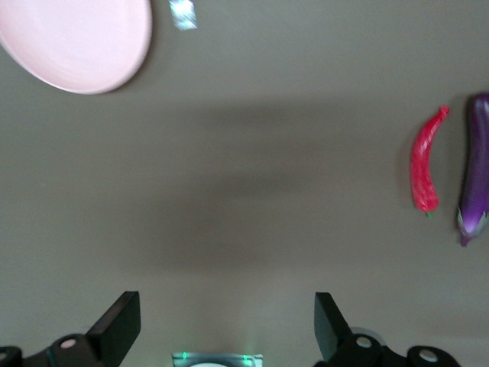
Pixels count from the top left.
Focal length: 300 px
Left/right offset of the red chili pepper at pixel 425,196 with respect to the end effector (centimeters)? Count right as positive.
28.3
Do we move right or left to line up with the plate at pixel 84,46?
left
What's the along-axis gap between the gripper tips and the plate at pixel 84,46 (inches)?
9.7
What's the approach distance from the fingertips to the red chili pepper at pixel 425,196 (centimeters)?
29.0
